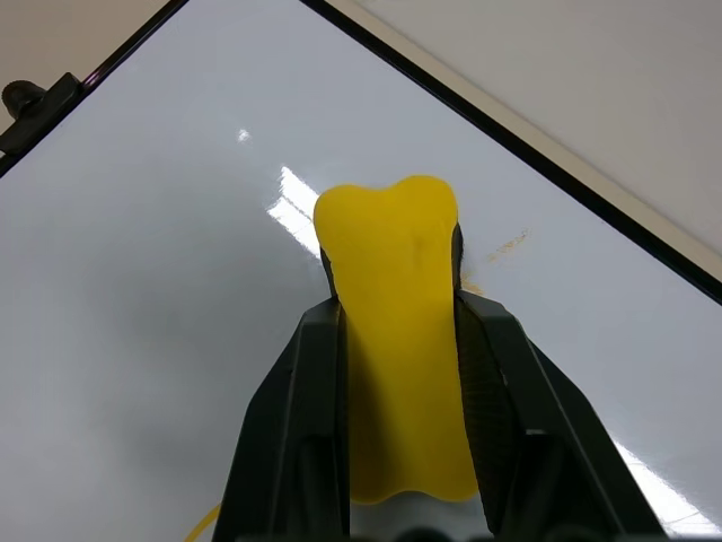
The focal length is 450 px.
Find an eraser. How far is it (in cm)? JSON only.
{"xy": [397, 340], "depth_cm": 9.2}
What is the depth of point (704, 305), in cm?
10.8
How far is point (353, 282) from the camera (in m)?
0.095
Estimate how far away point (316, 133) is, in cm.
12.8
